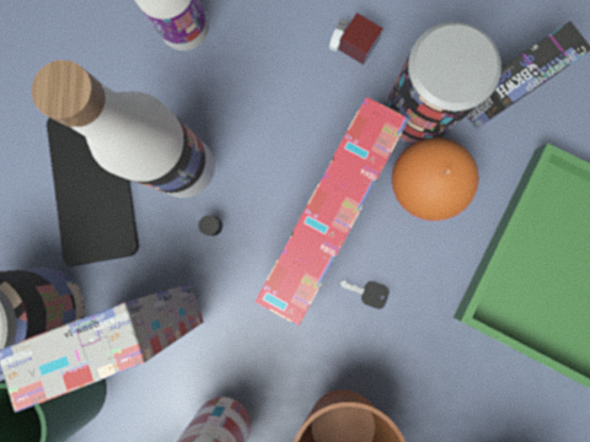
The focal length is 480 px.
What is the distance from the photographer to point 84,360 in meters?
0.30

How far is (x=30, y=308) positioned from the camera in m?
0.37

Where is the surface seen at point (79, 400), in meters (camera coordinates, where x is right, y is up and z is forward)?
(-0.178, -0.149, 0.406)

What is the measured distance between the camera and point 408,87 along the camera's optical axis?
1.174ft

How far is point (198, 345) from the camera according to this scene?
1.502 feet

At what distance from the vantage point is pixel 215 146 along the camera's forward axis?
468 mm

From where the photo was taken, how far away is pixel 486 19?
1.526ft

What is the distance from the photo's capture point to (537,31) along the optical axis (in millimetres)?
463

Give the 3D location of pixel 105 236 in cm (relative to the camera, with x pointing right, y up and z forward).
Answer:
(-18.0, -1.4, 45.8)

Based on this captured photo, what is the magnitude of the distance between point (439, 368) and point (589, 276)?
16.2 centimetres

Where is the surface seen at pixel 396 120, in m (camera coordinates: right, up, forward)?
(0.078, 0.077, 0.367)

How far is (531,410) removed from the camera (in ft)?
1.46

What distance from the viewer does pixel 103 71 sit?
476 millimetres
